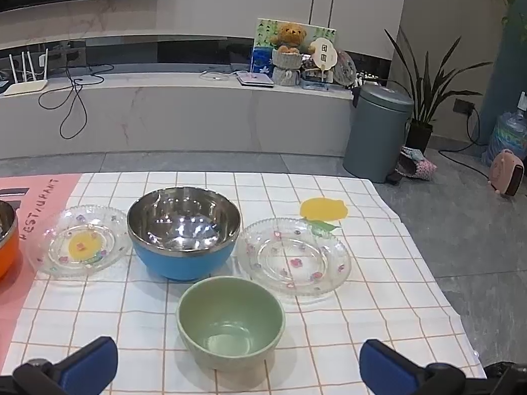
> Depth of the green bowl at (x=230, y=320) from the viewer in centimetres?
37.5
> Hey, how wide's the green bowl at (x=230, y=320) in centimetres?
9.6
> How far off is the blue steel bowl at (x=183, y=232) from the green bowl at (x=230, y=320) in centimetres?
12.5
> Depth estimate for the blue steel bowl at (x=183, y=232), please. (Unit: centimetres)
43.7
